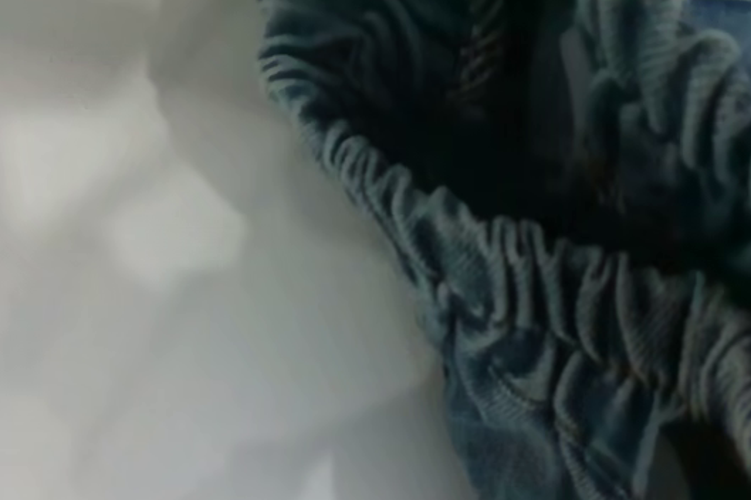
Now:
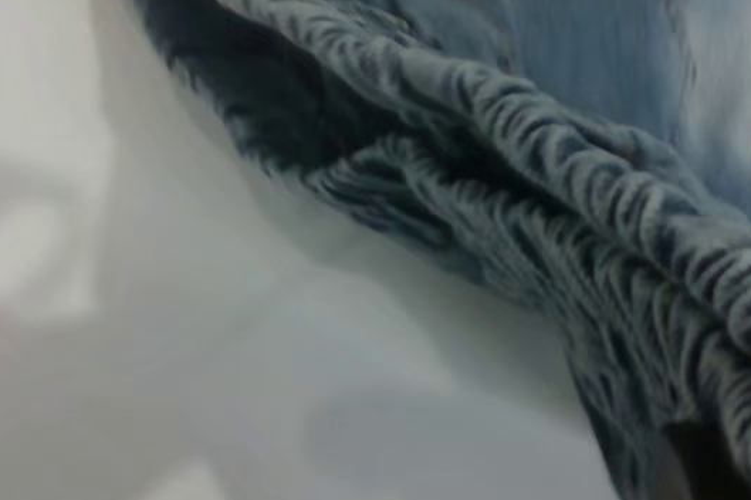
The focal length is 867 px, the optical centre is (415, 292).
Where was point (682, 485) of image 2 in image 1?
on the gripper
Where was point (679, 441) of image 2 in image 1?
on the gripper
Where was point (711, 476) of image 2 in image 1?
on the gripper
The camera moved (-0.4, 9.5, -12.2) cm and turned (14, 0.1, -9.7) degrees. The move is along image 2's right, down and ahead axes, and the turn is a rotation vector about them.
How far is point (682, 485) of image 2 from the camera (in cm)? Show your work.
In image 1: it moves with the camera, so can't triangulate
Estimated depth ≈ 10.3 cm
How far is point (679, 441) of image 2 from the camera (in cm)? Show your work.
In image 1: it moves with the camera, so can't triangulate
Estimated depth ≈ 11.3 cm
